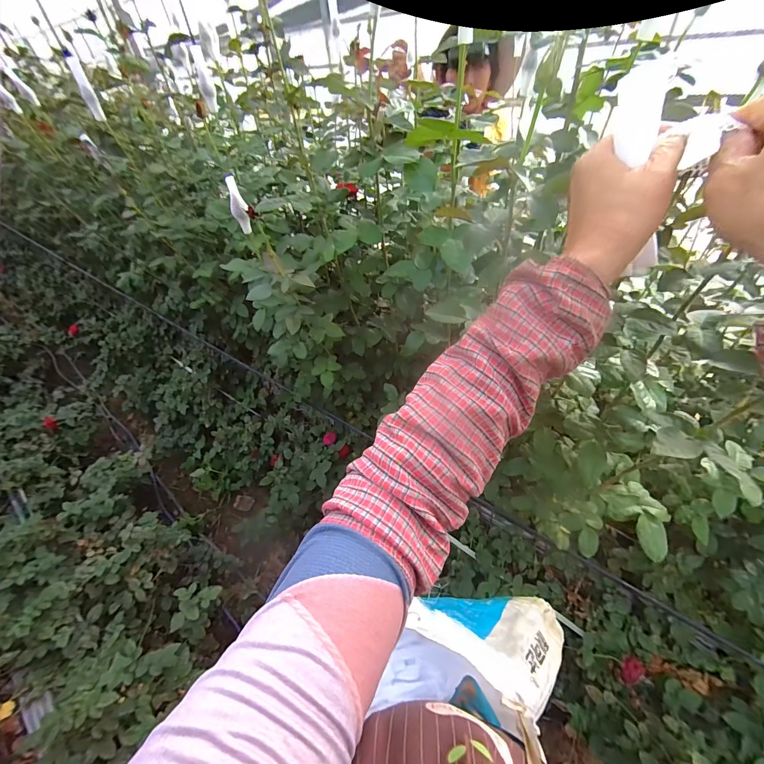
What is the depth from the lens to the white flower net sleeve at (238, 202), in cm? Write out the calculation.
Edges: (231, 175), (246, 234)
True size parallel to the image plane ~ 11.6 cm
Size in pixels = sqrt((246 - 231)**2 + (234 - 175)**2) = 61 px
Focal length ~ 340 px
Depth = focal length * true size / size in pixels = 340 * 11.6 / 61 = 64.7 cm
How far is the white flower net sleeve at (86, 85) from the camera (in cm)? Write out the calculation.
Edges: (65, 49), (102, 121)
True size parallel to the image plane ~ 17.0 cm
Size in pixels = sqrt((102 - 65)**2 + (121 - 49)**2) = 81 px
Depth = focal length * true size / size in pixels = 340 * 17.0 / 81 = 71.4 cm
